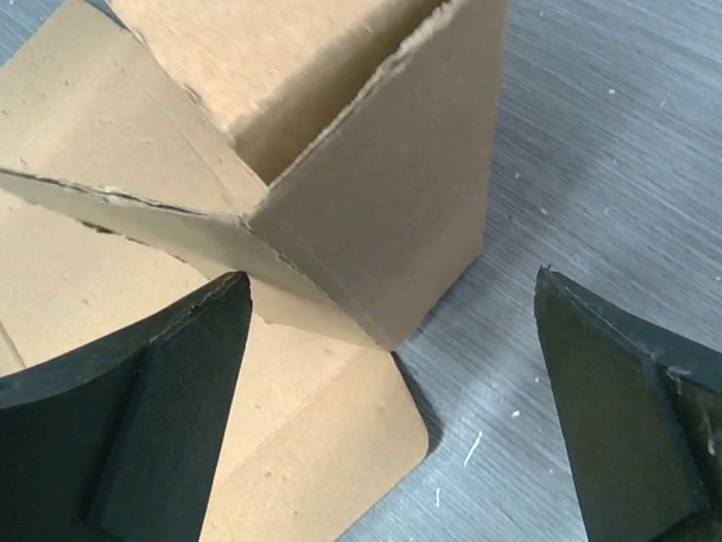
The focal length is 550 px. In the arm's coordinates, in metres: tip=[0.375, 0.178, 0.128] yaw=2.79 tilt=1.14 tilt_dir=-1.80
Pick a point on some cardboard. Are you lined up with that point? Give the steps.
Cardboard: at (324, 9)
Where the gripper would land if lowered straight down: (387, 279)
Offset right in the image ~ 0.011 m (measured parallel to the ground, though from here the point appears left of the landing spot)
Offset up in the image ~ 0.031 m
Image right, in the arm's axes = (cos(yaw), sin(yaw)) = (cos(2.79), sin(2.79)) = (-0.939, 0.344)
Image up, in the arm's axes = (-sin(yaw), cos(yaw)) = (-0.344, -0.939)
Move = offset right * image right + offset up * image up = 0.011 * (-0.939, 0.344) + 0.031 * (-0.344, -0.939) = (-0.021, -0.025) m
Goal = tip + move = (0.375, 0.178) + (-0.021, -0.025) = (0.354, 0.153) m
Distance to move = sqrt((-0.021)**2 + (-0.025)**2) = 0.033 m
Lined up (within 0.02 m)? 0.033 >= 0.02, so no
